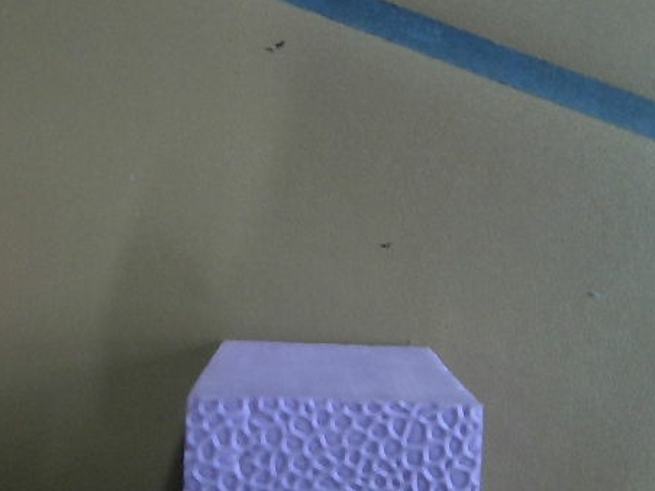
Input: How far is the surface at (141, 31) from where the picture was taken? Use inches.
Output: 7.4 in
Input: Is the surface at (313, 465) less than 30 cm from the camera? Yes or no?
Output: yes
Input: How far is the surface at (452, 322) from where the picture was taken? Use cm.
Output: 19.7 cm
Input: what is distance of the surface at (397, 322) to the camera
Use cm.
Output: 19.6 cm
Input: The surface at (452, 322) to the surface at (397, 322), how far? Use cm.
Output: 1.6 cm
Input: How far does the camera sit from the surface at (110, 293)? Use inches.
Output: 7.6 in
